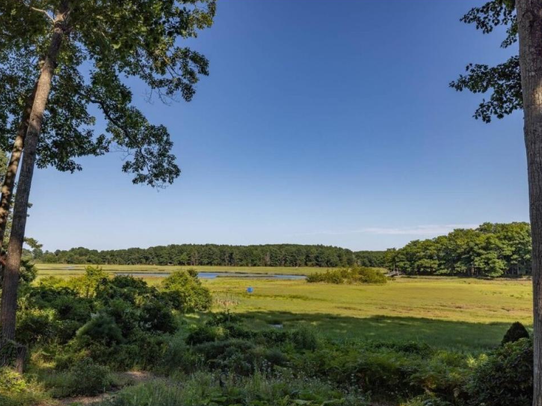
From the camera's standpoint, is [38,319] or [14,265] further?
[38,319]

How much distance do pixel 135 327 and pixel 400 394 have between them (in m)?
7.48

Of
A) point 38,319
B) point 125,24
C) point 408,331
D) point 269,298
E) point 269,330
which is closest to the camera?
point 125,24

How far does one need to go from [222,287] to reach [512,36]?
3863 centimetres

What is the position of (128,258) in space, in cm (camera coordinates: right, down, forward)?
(-1587, 621, 3783)

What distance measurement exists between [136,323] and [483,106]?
448 inches

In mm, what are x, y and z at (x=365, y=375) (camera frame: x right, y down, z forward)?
(1763, 3241, 6530)

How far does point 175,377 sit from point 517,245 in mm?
74402

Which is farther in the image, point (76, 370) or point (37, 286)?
point (37, 286)

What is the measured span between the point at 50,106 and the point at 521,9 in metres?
10.7

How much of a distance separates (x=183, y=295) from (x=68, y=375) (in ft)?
50.6

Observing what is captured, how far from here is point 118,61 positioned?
9601mm

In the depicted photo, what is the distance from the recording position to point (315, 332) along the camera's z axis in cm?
1588

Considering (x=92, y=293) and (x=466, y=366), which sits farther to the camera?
(x=92, y=293)

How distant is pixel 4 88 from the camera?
998 centimetres

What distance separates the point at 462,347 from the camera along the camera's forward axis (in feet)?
45.1

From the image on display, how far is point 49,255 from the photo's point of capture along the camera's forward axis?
1341 inches

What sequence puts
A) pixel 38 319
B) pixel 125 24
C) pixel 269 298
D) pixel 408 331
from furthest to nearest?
pixel 269 298 → pixel 408 331 → pixel 38 319 → pixel 125 24

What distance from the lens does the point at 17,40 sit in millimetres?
9074

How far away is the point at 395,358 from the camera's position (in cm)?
703

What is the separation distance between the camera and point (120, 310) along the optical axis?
10724 millimetres

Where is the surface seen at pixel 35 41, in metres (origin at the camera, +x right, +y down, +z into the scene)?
(-6.48, -4.42, 9.57)

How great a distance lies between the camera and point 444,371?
6328 mm
